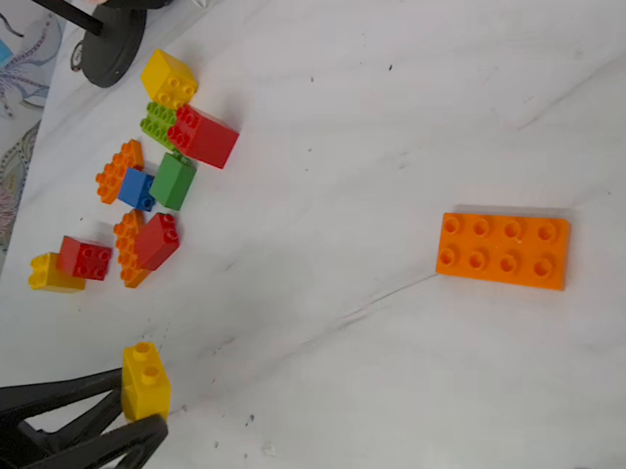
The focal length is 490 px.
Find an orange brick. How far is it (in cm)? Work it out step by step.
Location: (488, 249)
Opposite edges: (440, 242), (566, 255)
Span in pixels = sqrt((566 - 440)**2 + (255 - 242)**2) = 127 px
Physical span ~ 6.3 cm
Distance from the camera = focal length * physical span / span in pixels = 490 * 6.3 / 127 = 24.3 cm
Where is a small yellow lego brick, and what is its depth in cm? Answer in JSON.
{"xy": [143, 373], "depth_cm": 23.5}
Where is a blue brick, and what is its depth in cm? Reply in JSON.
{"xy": [134, 194], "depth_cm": 44.8}
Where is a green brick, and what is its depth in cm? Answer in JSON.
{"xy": [178, 172], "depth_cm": 41.6}
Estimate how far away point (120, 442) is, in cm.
22.1
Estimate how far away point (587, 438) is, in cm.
21.7
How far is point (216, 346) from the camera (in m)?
0.37
